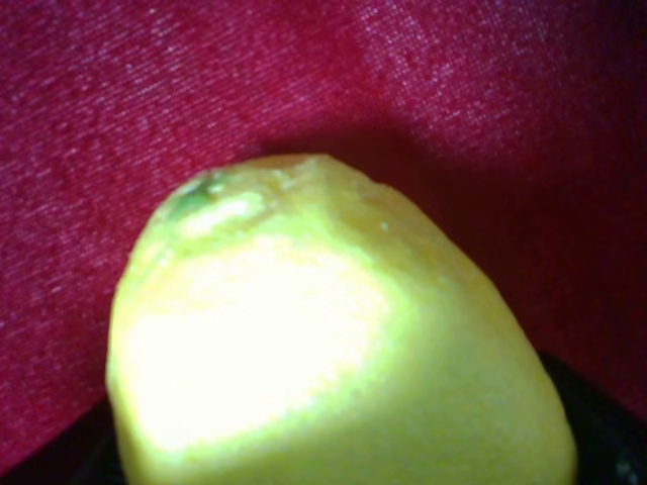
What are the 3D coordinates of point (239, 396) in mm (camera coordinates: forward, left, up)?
(70, 9, -18)

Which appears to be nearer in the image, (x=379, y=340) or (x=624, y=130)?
(x=379, y=340)

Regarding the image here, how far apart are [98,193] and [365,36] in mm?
58

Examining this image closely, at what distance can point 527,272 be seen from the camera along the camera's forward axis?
4.94 inches

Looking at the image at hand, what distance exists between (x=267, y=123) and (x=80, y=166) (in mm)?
36

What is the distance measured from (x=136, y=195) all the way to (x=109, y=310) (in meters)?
0.025

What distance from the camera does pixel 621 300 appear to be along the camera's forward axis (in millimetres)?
128

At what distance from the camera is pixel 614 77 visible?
11.6 centimetres

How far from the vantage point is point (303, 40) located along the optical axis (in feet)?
0.364

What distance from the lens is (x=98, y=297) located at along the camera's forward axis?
0.122 metres

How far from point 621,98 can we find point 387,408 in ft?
0.267

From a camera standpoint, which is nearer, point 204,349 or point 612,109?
point 204,349

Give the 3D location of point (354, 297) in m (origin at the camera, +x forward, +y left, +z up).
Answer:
(0.074, -0.004, -0.007)

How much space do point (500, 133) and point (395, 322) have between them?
59 millimetres

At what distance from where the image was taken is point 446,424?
0.072 metres

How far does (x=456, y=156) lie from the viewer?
11.8 cm

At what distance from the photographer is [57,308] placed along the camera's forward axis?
0.402ft

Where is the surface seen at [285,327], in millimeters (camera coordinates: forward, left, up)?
(72, 4, -11)

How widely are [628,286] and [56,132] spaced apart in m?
0.116

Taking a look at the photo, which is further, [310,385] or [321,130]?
[321,130]

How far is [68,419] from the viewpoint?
12.9 cm
